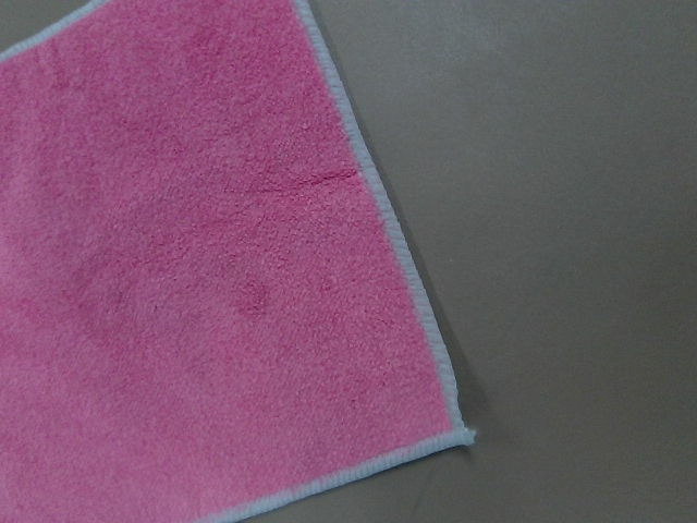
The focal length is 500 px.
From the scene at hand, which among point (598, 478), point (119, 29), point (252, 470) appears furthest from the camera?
point (119, 29)

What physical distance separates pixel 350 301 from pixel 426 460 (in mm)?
72

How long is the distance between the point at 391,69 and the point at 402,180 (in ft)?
0.159

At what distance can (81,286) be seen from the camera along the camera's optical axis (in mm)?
238

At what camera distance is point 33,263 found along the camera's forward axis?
24.4cm

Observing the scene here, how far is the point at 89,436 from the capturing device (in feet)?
0.761

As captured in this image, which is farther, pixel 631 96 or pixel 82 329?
pixel 82 329

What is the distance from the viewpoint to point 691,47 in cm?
19.4

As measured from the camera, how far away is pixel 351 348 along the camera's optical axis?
0.212m

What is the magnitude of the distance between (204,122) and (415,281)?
120 millimetres

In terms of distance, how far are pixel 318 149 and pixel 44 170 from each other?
13.8cm

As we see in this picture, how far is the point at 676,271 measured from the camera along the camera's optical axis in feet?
0.629

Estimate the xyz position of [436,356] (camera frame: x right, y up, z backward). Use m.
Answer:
(0.036, -0.040, -0.206)

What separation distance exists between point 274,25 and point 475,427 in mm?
194

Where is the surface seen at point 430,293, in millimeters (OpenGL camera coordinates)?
(34, -14, -209)

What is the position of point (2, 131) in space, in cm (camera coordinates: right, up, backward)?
(-17.4, 6.4, -25.1)

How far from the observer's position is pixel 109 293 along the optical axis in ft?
0.770

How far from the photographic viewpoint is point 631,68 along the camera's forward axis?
197 millimetres

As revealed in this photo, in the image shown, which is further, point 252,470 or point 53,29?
point 53,29

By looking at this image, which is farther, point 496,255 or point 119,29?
point 119,29

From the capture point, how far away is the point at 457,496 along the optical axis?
20.3 cm

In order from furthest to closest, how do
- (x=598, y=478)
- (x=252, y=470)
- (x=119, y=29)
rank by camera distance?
1. (x=119, y=29)
2. (x=252, y=470)
3. (x=598, y=478)

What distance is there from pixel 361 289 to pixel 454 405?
61mm
